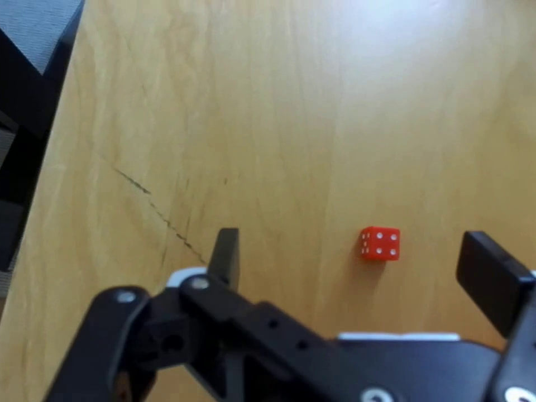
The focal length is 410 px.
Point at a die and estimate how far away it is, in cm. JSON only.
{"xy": [380, 243], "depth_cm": 20.1}
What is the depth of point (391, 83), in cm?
23.3
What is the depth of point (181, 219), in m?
0.21
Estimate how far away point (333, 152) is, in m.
0.22
